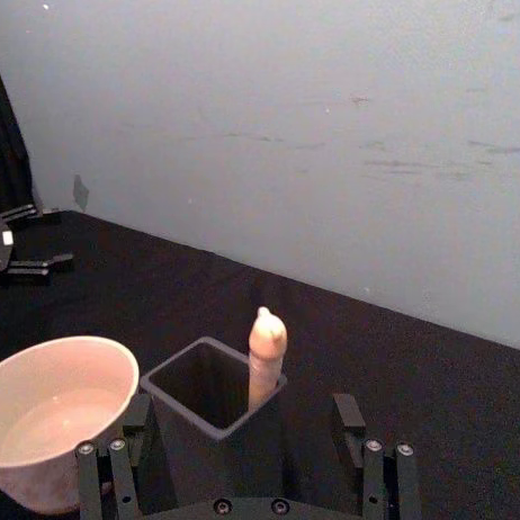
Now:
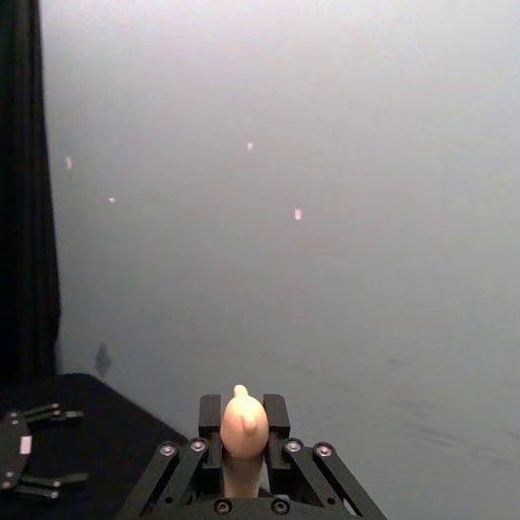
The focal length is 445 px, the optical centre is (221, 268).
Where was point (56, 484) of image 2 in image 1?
[45, 264]
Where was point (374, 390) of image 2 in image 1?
[342, 138]
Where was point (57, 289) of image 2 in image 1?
[17, 131]
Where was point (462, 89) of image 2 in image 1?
out of view
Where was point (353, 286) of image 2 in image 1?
[313, 28]
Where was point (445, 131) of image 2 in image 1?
out of view
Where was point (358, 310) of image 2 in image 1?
[320, 54]
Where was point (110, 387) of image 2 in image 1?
[94, 216]
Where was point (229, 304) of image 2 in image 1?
[189, 90]
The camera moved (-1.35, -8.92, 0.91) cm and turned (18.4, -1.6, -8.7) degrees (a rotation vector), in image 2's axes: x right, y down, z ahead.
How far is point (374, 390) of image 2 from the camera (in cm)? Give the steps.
Same point in image 1: (342, 138)
Lens distortion: small
Corrected for the turn = (342, 138) rotated by (-18.4, 1.6, 8.7) degrees = (358, 303)
Parallax in y = 303 - 390 = -87 px
Pixels from centre = 303 - 268 = 35 px
Depth = (focal length * move down - pixels from centre * move ahead) / parallax = (445 * (-8.92) - 35 * 0.91) / (-87) = (-3969.4 - 31.85) / (-87) = -4001.25 / (-87) = 46.0 cm
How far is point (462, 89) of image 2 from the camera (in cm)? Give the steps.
Same point in image 1: out of view, so can't triangulate
Estimated depth ~ 37.1 cm
